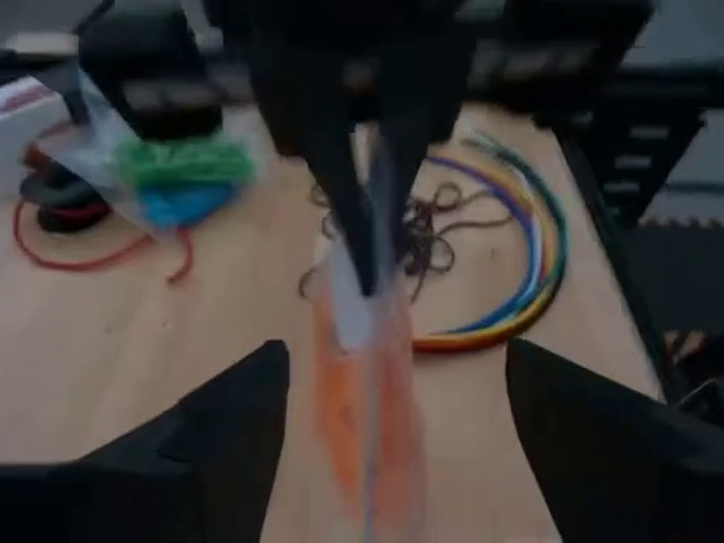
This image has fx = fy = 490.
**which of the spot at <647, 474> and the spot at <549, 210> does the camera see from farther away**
spot at <549, 210>

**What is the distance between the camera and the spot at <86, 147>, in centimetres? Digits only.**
44.1

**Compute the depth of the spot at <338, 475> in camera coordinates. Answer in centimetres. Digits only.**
29.0

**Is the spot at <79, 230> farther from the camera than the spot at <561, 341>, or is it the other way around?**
spot at <79, 230>

